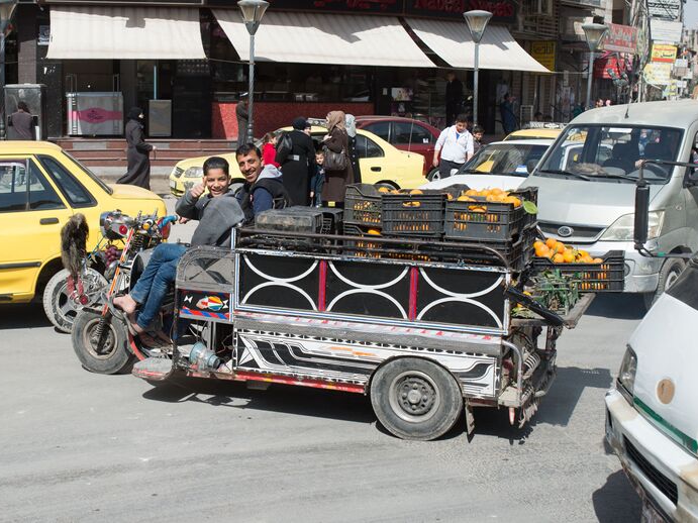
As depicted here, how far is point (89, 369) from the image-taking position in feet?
24.9

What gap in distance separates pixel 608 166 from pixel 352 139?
12.9 ft

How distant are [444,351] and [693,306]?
1.99m

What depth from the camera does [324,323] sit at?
20.4 feet

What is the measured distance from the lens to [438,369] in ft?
19.7

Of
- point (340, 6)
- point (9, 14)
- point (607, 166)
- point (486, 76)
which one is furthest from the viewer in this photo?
point (486, 76)

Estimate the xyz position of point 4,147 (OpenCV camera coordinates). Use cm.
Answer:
(-315, -104, 891)

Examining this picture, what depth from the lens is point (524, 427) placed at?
256 inches

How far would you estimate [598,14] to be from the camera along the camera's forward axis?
46454mm

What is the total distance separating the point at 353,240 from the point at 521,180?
743 cm

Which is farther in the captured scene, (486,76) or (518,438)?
(486,76)

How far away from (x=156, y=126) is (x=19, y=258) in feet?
50.8

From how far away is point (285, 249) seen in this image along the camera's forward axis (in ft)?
20.7

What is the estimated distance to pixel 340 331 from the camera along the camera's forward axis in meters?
6.18

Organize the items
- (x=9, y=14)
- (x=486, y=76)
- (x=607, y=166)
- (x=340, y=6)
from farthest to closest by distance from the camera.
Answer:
(x=486, y=76), (x=340, y=6), (x=9, y=14), (x=607, y=166)

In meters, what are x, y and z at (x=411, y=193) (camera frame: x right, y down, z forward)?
(0.41, -0.45, 6.33)

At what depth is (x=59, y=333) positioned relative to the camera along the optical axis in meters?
8.95

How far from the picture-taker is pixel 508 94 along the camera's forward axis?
31864mm

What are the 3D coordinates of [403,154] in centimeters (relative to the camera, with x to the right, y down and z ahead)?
(97, -189, 1713)

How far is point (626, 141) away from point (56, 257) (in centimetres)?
621

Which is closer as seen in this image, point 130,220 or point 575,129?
point 130,220

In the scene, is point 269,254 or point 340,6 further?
point 340,6

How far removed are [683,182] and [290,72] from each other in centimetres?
1649
